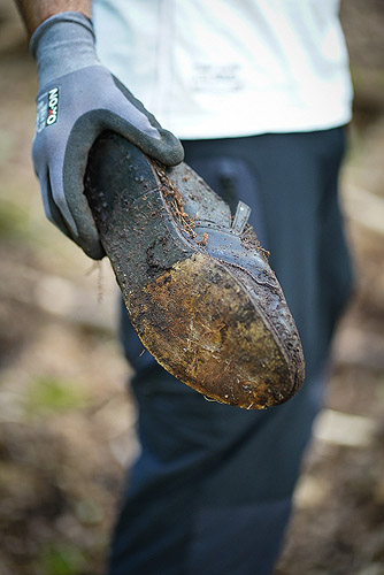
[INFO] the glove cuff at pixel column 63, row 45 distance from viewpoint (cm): 79.7
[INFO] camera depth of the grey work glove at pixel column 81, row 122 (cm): 76.7
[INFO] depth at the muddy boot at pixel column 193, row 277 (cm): 71.3
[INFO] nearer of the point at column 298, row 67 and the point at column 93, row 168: point at column 93, row 168
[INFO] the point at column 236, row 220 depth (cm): 77.9
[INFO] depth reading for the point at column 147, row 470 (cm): 99.3
